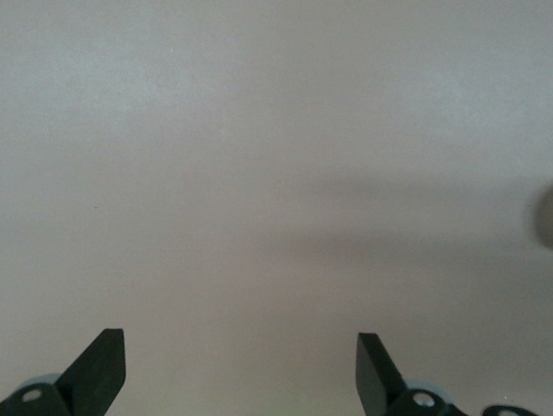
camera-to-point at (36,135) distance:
22.4 inches
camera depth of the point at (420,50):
22.7 inches
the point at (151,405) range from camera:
26.2 inches
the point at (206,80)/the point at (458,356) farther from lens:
The point at (458,356)
